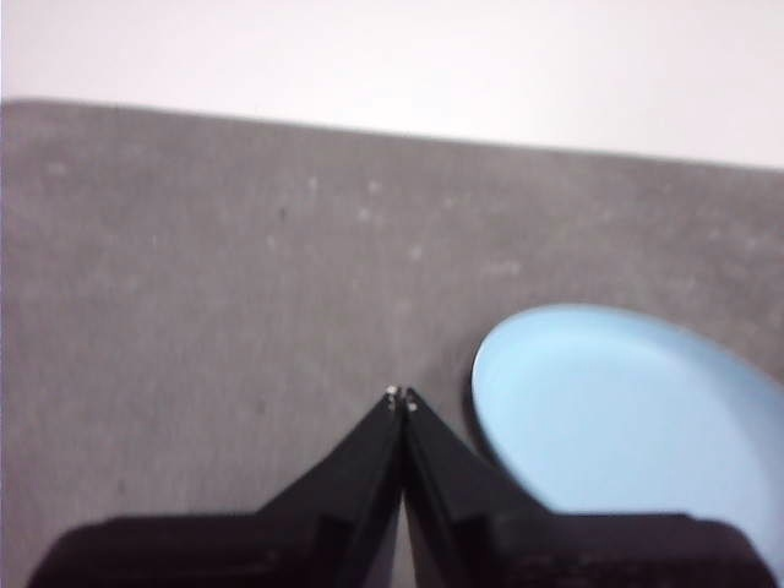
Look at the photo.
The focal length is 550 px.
The fingertips would draw even with the plate @ (613,418) after a forward move of 18 cm.
Measured against the claw, the plate @ (613,418) lies right.
On the wrist cam picture, the plate @ (613,418) is away from where the fingers aim, vertically, by 12 cm down.
